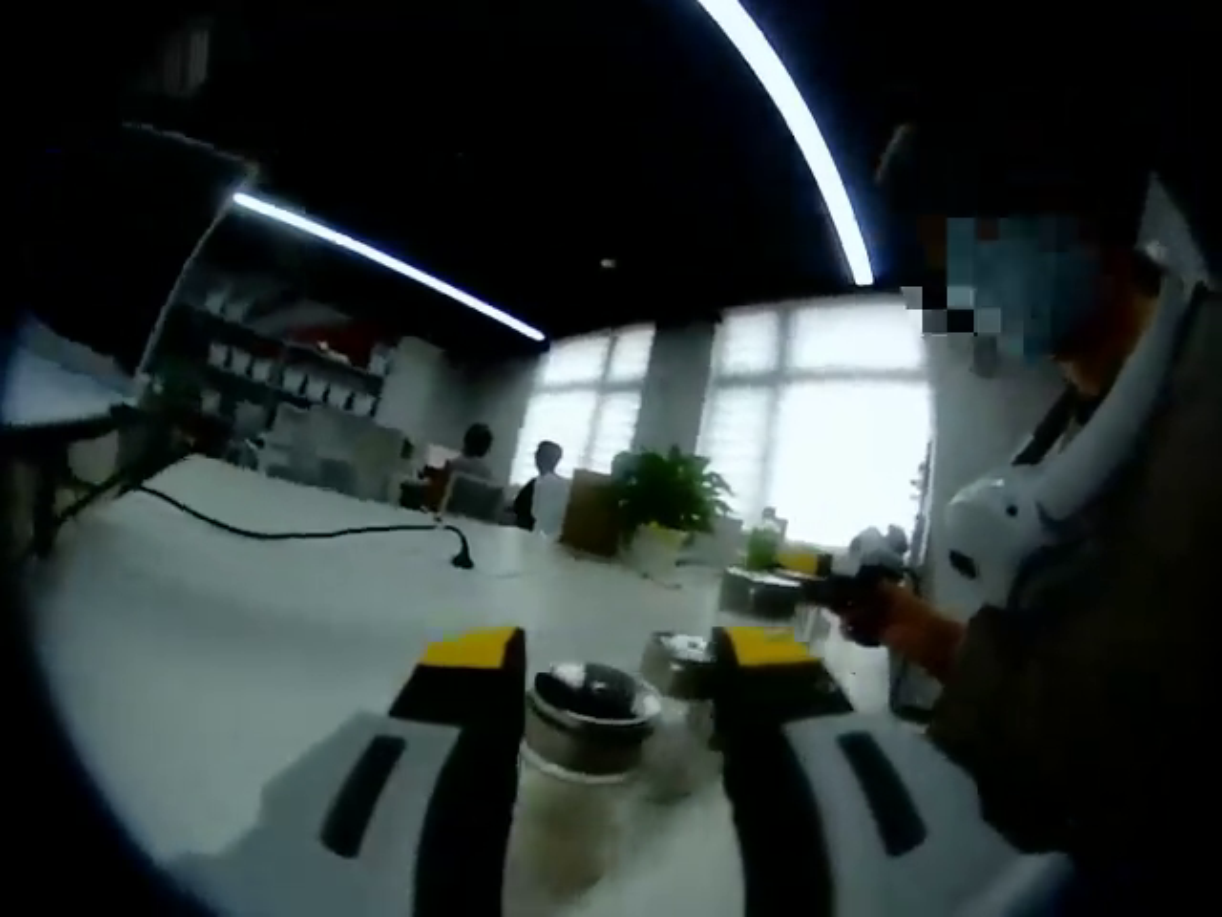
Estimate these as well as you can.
The width across the potted plant near (669,491) works out to 34.0 cm.
The potted plant near (669,491) is at a depth of 113.3 cm.
